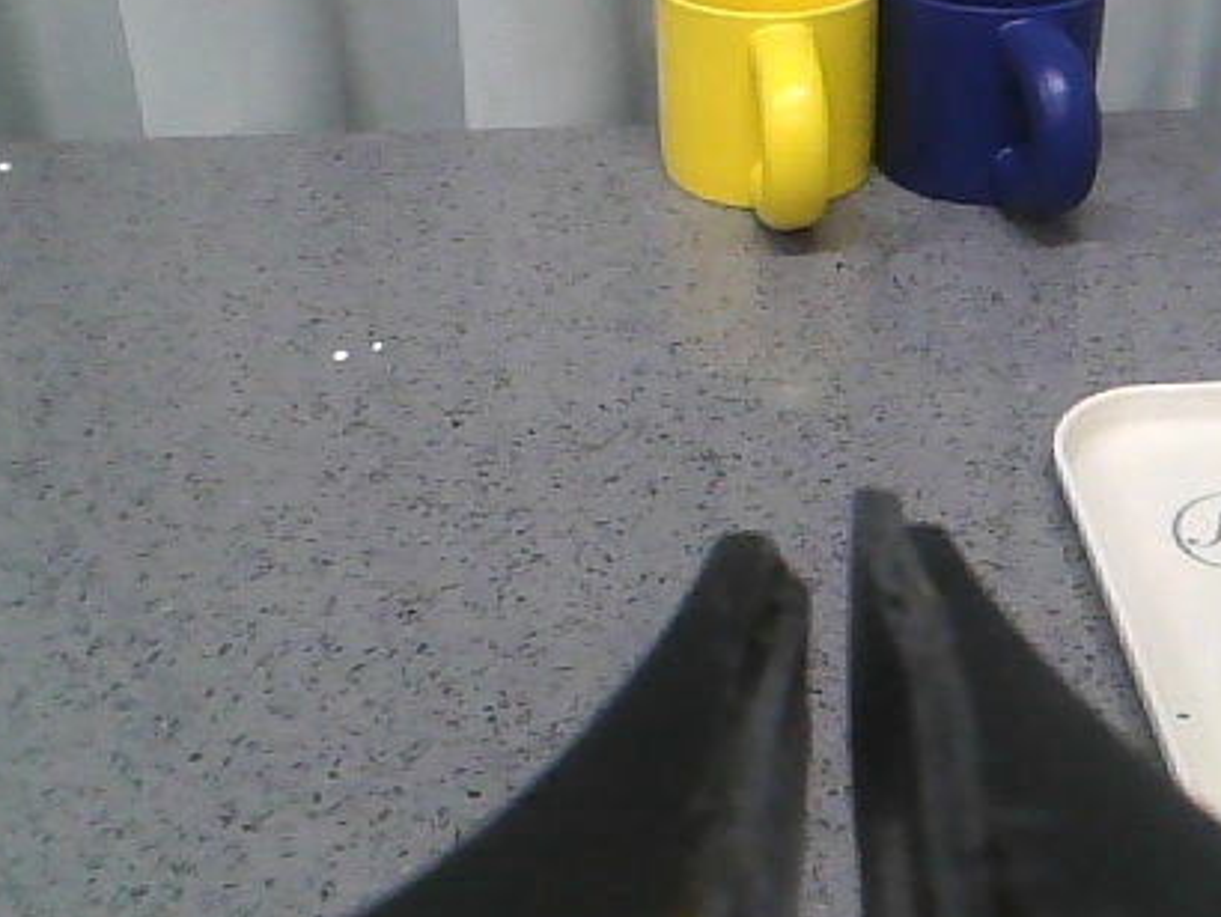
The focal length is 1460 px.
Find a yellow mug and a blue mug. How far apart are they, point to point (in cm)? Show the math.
Yellow mug: pixel (766, 28), depth ≈ 53.2 cm
Blue mug: pixel (990, 22), depth ≈ 53.6 cm
Offset across the image ≈ 8.2 cm
Depth offset = 53.6 - 53.2 = 0.4 cm
Distance = √(offset across the image² + depth offset²) = √(8.2² + 0.4²) = 8.2 cm
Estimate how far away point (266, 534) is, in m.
0.402
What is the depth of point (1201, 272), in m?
0.532
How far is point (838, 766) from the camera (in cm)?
33.5
